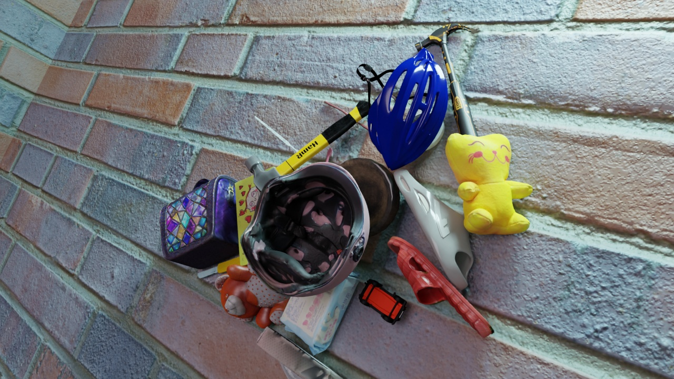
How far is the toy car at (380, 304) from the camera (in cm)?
91.9
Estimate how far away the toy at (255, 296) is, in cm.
107.0
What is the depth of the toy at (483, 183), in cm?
86.4
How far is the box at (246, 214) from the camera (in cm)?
113.5
